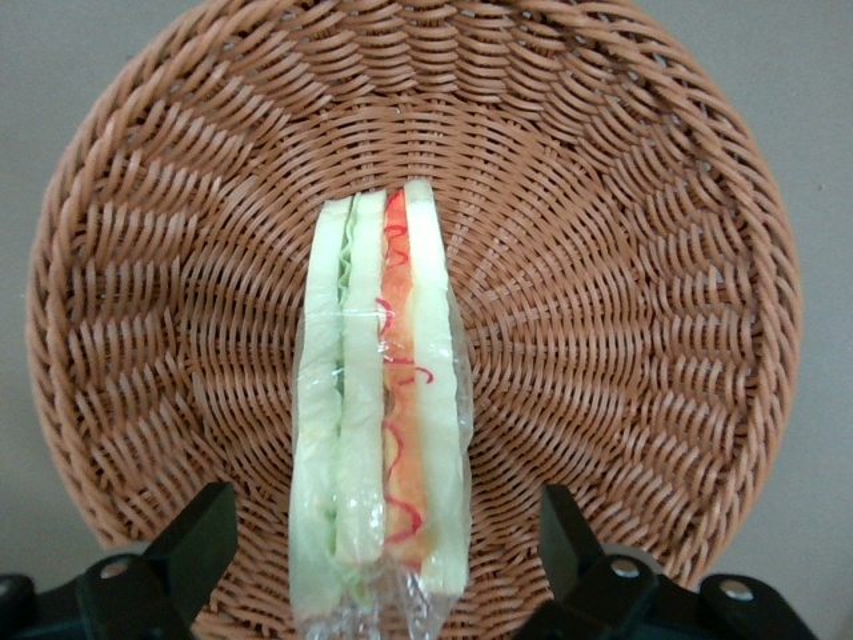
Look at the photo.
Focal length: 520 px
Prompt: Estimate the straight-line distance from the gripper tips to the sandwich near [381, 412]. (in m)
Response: The sandwich near [381, 412] is 0.031 meters away.

